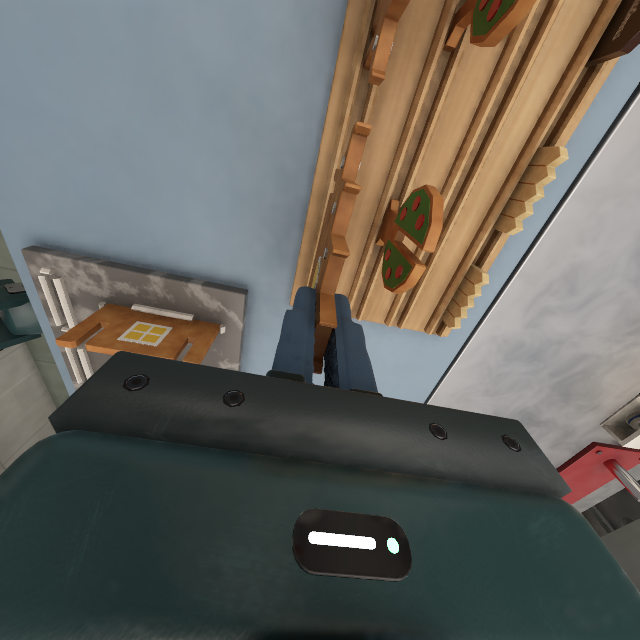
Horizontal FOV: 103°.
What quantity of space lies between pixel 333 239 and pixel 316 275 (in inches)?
1.60

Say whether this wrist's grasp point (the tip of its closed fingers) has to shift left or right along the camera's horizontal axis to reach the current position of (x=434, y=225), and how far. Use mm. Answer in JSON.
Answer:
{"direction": "right", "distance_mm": 70}

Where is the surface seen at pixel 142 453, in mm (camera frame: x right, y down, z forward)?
(-30, 23, 44)

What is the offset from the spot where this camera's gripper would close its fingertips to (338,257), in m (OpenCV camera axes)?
(0.009, -0.021, -0.032)

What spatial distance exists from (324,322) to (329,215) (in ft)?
0.306

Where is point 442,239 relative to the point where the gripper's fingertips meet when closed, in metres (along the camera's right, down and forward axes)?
(0.126, -0.074, 0.110)

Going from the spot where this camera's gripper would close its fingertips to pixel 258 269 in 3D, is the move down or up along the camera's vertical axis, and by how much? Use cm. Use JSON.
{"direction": "up", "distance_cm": 5.0}

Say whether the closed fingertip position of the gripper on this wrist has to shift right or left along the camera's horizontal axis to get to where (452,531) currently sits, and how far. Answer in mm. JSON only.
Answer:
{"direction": "right", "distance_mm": 23}

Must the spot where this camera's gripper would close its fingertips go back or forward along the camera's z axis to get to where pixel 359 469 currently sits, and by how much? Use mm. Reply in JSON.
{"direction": "back", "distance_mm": 100}

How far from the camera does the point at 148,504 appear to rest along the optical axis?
0.125 feet

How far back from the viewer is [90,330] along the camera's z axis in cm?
26.0

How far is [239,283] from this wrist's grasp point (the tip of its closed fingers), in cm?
18.6

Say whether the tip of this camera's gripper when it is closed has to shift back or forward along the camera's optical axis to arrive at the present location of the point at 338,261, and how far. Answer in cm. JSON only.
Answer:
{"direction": "back", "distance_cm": 3.1}

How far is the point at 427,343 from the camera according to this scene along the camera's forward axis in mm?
356

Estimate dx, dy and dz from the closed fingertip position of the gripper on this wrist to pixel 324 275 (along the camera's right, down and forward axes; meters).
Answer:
(0.002, -0.013, -0.027)

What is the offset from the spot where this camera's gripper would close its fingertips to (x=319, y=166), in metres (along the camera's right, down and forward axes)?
(-0.001, -0.133, 0.084)

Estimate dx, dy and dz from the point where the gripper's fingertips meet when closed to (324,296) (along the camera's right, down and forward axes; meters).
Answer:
(0.002, -0.003, -0.026)

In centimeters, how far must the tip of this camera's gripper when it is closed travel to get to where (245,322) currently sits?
20.9

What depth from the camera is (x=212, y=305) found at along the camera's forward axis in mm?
302

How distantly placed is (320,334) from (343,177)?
0.088m
